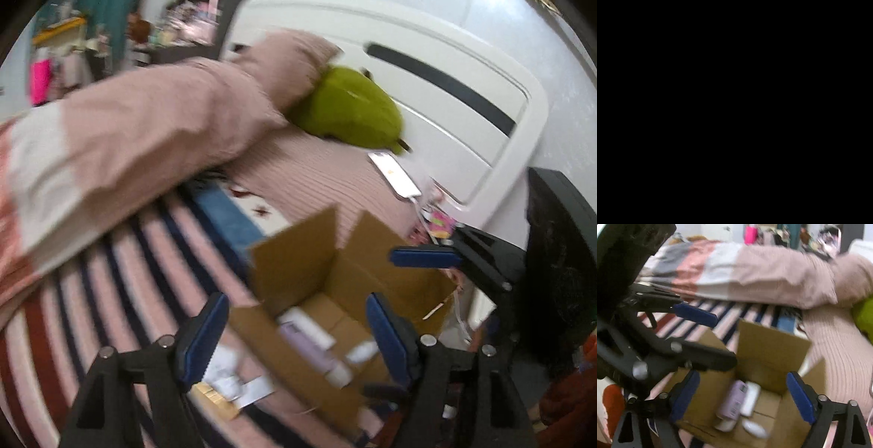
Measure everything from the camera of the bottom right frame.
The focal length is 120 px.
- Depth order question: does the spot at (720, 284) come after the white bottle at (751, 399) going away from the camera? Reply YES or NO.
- YES
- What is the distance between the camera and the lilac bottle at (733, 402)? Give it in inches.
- About 9.0 inches from the camera.
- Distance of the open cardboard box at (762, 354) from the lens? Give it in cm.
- Approximately 21.4 centimetres.
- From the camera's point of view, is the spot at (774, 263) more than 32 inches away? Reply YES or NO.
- NO
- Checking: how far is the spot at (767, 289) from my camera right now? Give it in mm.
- Depth: 434 millimetres.
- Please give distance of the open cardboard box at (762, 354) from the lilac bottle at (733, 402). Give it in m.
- Somewhere around 0.117 metres.
